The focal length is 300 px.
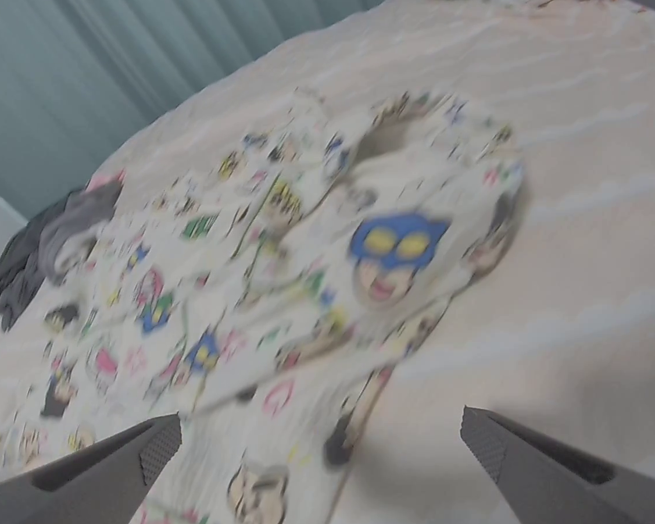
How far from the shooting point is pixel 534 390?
0.362 ft

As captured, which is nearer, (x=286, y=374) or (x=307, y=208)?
(x=286, y=374)

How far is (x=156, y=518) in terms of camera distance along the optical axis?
0.125 m

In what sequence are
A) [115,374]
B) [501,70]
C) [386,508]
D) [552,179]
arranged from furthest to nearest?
[501,70]
[115,374]
[552,179]
[386,508]

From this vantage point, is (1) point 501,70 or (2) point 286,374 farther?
(1) point 501,70

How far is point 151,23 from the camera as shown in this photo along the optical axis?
42.39 inches

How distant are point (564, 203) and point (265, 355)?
0.204 meters

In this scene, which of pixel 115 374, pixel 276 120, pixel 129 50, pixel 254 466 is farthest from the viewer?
pixel 129 50

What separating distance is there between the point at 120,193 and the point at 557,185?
816mm

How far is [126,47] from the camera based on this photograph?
44.30 inches

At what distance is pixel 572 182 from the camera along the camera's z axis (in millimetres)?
164

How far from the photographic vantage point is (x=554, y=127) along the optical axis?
0.200m

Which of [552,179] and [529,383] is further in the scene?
[552,179]

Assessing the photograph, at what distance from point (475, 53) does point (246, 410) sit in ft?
1.547

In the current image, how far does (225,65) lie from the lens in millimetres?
1306

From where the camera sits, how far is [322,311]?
16.3 cm

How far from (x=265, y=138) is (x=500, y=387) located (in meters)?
0.385

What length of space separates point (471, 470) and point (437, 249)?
0.102 m

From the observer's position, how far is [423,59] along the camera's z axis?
380 millimetres

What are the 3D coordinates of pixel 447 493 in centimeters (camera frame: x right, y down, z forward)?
(5.0, 9.5, 10.0)

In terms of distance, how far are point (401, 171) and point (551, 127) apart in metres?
0.134

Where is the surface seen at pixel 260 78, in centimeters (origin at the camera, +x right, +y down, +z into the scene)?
(-18.1, -50.9, 74.5)

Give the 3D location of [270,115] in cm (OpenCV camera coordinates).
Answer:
(-9.2, -24.2, 46.1)
